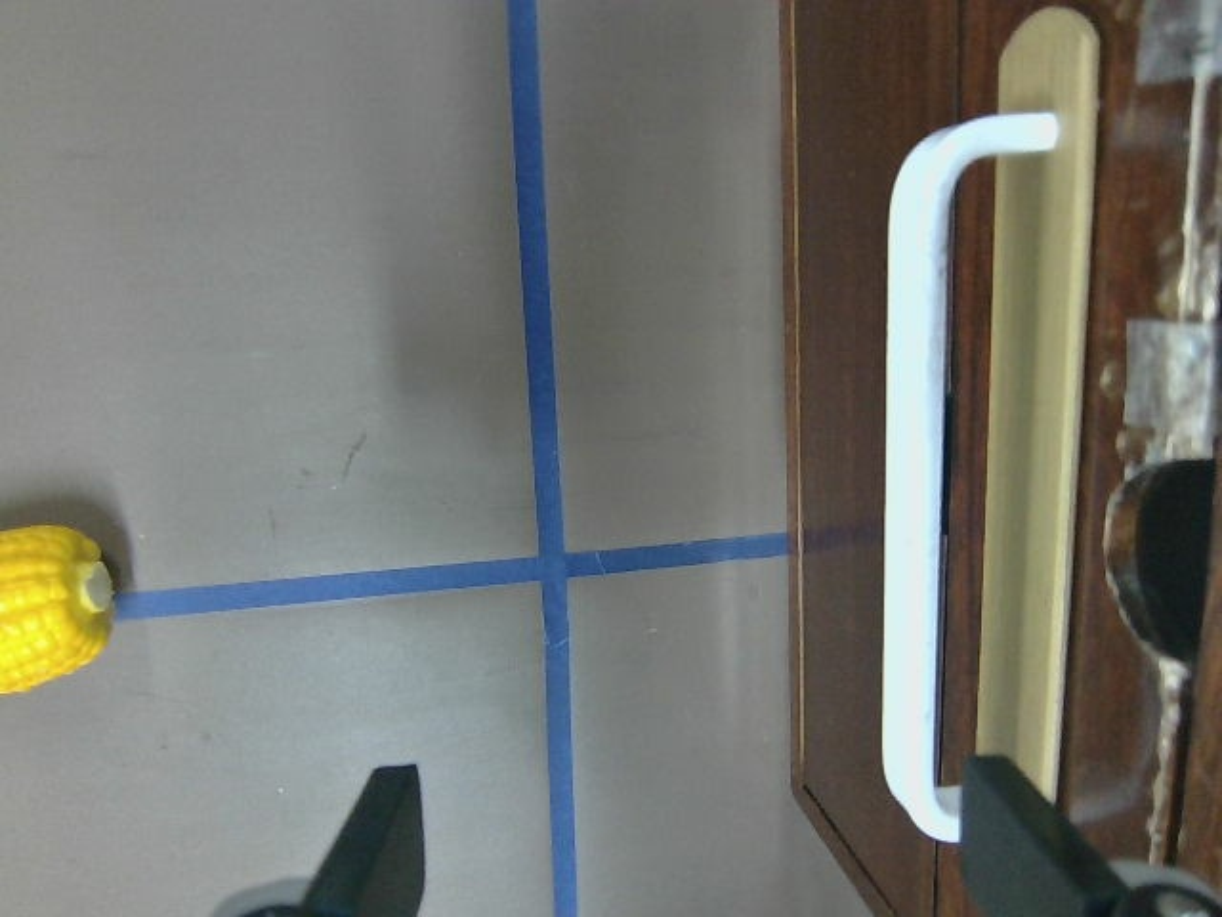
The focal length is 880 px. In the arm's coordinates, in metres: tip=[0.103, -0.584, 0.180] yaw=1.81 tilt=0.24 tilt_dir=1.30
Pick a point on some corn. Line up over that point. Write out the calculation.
Corn: pixel (58, 597)
Spot straight below the gripper: (548, 510)
Error right in the image ≈ -0.156 m
Error up in the image ≈ -0.005 m
Image right, in the arm's axes = (cos(yaw), sin(yaw)) = (cos(1.81), sin(1.81)) = (-0.237, 0.972)
Image up, in the arm's axes = (-sin(yaw), cos(yaw)) = (-0.972, -0.237)
Move = error right * image right + error up * image up = -0.156 * (-0.237, 0.972) + (-0.005) * (-0.972, -0.237) = (0.042, -0.150) m
Target = tip + move = (0.103, -0.584) + (0.042, -0.150) = (0.145, -0.734) m
Length of the move = sqrt(0.042^2 + (-0.150)^2) = 0.156 m
Lined up before the move (within 0.02 m)? 0.156 >= 0.02, so no
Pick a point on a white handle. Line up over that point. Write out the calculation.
White handle: pixel (923, 195)
Spot straight below the gripper: (548, 510)
Error right in the image ≈ 0.061 m
Error up in the image ≈ 0.105 m
Image right, in the arm's axes = (cos(yaw), sin(yaw)) = (cos(1.81), sin(1.81)) = (-0.237, 0.972)
Image up, in the arm's axes = (-sin(yaw), cos(yaw)) = (-0.972, -0.237)
Move = error right * image right + error up * image up = 0.061 * (-0.237, 0.972) + 0.105 * (-0.972, -0.237) = (-0.117, 0.034) m
Target = tip + move = (0.103, -0.584) + (-0.117, 0.034) = (-0.014, -0.550) m
Length of the move = sqrt((-0.117)^2 + 0.034^2) = 0.122 m
Lined up before the move (within 0.02 m)? 0.122 >= 0.02, so no
